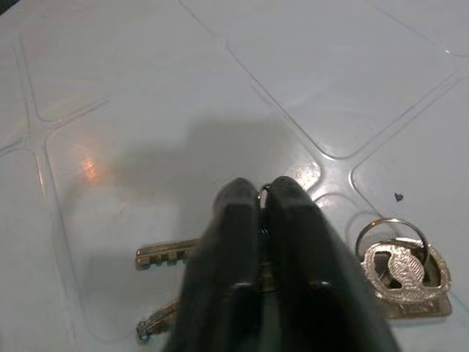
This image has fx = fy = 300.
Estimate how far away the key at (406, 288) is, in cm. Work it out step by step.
Real size ≈ 2.6 cm
Edge pixels: (404, 238), (408, 318)
Size in the image = √((408 − 404)² + (318 − 238)²) = 80 px
Distance = focal length × real size ÷ size in the image = 300 × 2.6 ÷ 80 = 9.8 cm
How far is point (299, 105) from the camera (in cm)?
15.5
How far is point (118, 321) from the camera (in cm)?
9.8
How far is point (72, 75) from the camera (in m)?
0.182
